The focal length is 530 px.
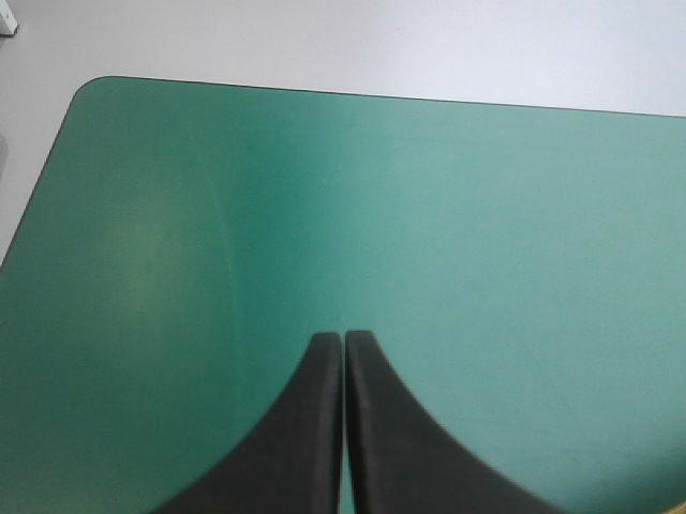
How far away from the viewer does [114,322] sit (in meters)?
0.345

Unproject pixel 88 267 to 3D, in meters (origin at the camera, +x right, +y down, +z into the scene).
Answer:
(-0.171, 0.025, 0.364)

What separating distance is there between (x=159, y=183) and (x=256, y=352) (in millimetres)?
155

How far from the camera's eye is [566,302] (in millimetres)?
384

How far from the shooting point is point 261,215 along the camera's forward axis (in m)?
0.396

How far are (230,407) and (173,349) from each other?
0.175 ft

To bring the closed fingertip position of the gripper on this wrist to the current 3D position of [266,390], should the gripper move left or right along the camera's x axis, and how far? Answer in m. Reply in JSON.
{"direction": "left", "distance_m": 0.047}

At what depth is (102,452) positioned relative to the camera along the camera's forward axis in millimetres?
305

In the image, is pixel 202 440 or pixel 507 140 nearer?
pixel 202 440

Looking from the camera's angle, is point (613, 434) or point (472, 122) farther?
point (472, 122)

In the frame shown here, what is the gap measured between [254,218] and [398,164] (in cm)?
12.7

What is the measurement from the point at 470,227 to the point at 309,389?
33.8 centimetres

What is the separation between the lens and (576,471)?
328mm

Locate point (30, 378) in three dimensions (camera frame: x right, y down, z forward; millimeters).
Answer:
(-187, 90, 324)

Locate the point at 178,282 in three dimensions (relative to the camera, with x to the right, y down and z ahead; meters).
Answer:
(-0.110, 0.035, 0.363)

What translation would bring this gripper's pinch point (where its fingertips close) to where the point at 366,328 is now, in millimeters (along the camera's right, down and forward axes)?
(17, 35, 240)

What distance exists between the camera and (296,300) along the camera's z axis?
364 millimetres

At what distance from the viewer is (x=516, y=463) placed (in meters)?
0.328

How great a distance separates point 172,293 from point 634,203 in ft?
1.195

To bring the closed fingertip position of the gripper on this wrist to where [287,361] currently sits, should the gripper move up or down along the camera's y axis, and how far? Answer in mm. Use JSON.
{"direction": "down", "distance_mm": 52}

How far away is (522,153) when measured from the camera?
45.4 centimetres

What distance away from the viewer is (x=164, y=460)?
30.6cm

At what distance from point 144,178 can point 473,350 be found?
272mm

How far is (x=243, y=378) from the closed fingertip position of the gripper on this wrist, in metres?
0.229

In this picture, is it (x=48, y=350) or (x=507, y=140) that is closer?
(x=48, y=350)
